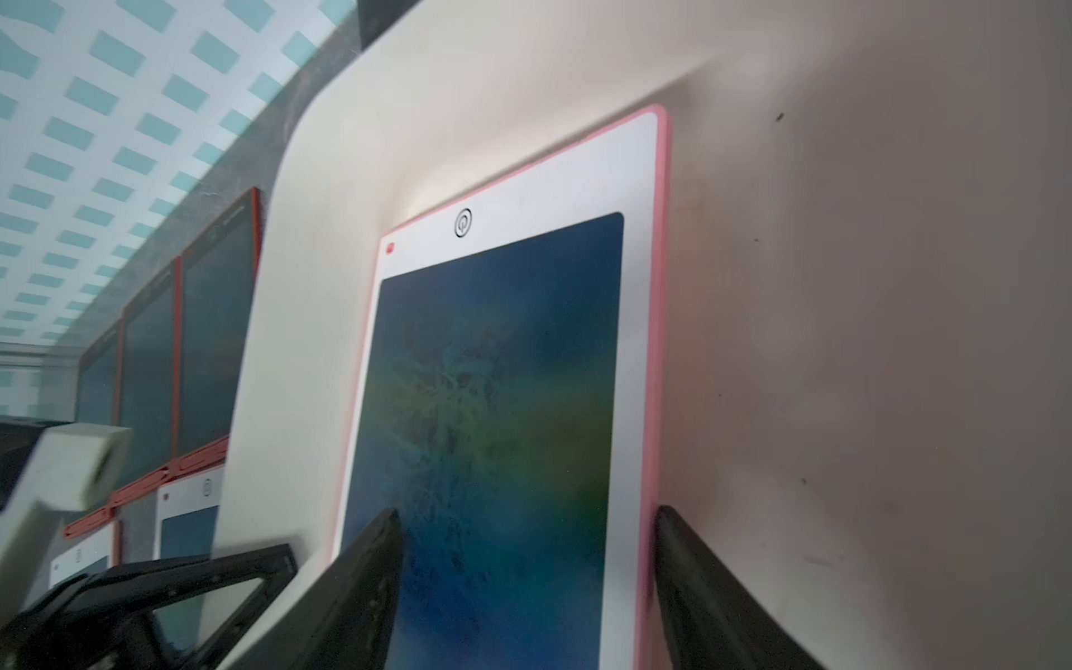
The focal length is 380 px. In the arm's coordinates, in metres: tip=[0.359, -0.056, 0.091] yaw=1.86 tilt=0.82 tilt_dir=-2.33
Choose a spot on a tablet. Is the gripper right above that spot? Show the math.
Tablet: at (504, 431)
Going straight down, the gripper lands at: (555, 523)
Offset right in the image ≈ -0.020 m
Offset up in the image ≈ 0.024 m
Image right, in the arm's axes = (cos(yaw), sin(yaw)) = (cos(1.86), sin(1.86)) = (-0.285, 0.958)
Image up, in the arm's axes = (-sin(yaw), cos(yaw)) = (-0.958, -0.285)
Move = offset right · image right + offset up · image up = -0.020 · (-0.285, 0.958) + 0.024 · (-0.958, -0.285) = (-0.017, -0.026) m
Goal = tip + move = (0.359, -0.056) + (-0.017, -0.026) = (0.342, -0.082) m
Length of the move = √((-0.017)² + (-0.026)²) = 0.031 m
Lined up (within 0.02 m)? 0.031 ≥ 0.02, so no
